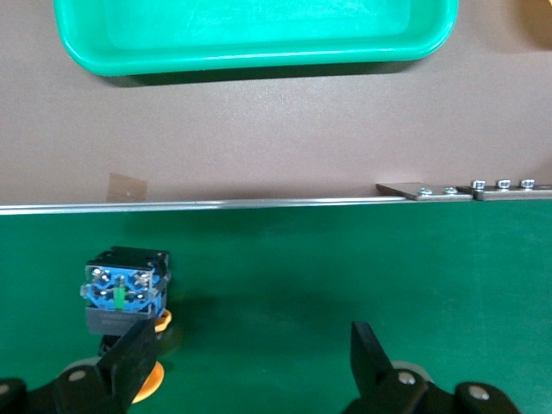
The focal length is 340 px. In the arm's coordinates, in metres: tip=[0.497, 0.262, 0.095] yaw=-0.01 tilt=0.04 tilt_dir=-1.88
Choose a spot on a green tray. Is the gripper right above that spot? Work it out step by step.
Green tray: at (116, 38)
Spot straight below the gripper: (259, 301)
Error right in the picture ≈ -0.102 m
Error up in the picture ≈ 0.167 m
Picture right, in the arm's axes = (cos(yaw), sin(yaw)) = (cos(-0.01), sin(-0.01)) = (1.000, -0.010)
Picture up, in the arm's axes = (-sin(yaw), cos(yaw)) = (0.010, 1.000)
Move = error right × picture right + error up × picture up = -0.102 × (1.000, -0.010) + 0.167 × (0.010, 1.000) = (-0.100, 0.168) m
New position = tip + move = (0.497, 0.262) + (-0.100, 0.168) = (0.397, 0.430) m
Length of the move = √((-0.100)² + 0.168²) = 0.196 m
Lined up (within 0.02 m)? 0.196 ≥ 0.02, so no
